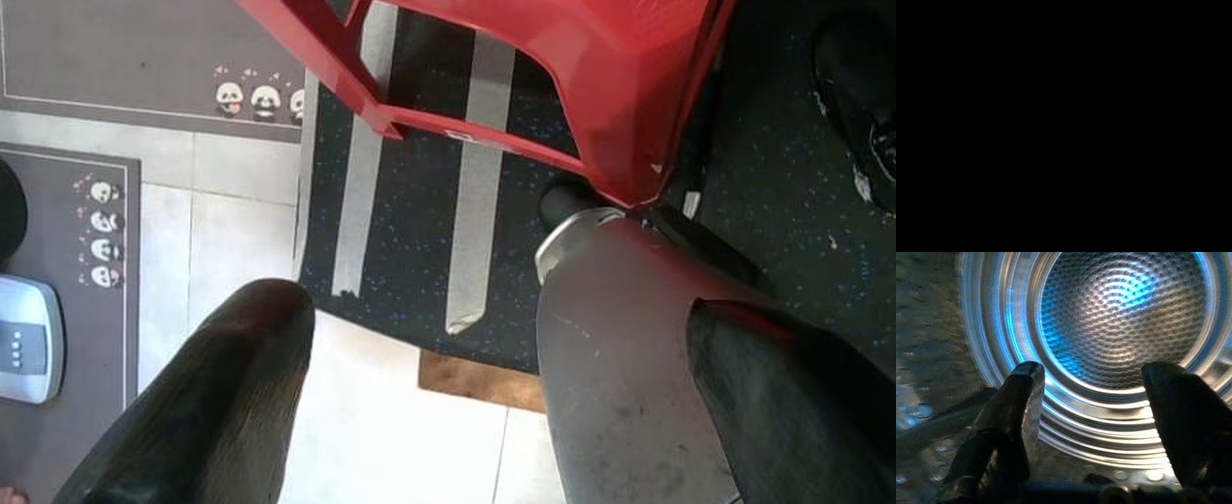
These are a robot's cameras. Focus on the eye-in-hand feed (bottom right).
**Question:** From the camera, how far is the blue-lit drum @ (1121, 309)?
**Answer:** ~40 cm

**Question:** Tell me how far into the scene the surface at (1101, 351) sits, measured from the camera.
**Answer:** ~44 cm

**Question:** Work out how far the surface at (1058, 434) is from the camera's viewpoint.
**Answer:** ~45 cm

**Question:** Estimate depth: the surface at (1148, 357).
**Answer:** ~41 cm

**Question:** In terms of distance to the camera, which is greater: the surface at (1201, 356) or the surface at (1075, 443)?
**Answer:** the surface at (1075, 443)

